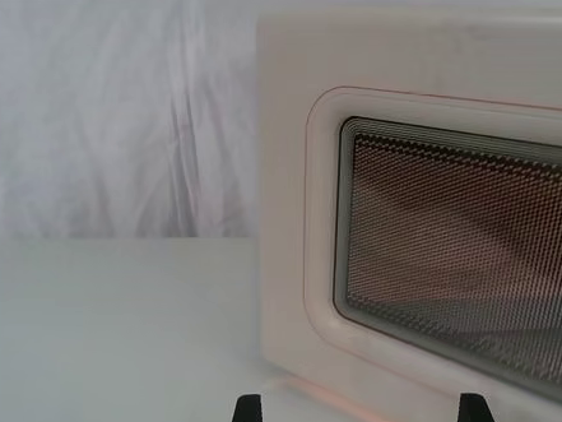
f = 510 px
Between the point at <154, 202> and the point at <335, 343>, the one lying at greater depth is the point at <154, 202>.
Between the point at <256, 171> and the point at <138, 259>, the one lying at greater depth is the point at <256, 171>.
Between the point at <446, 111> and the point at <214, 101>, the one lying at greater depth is the point at <214, 101>.
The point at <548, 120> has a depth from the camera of 22 centimetres.
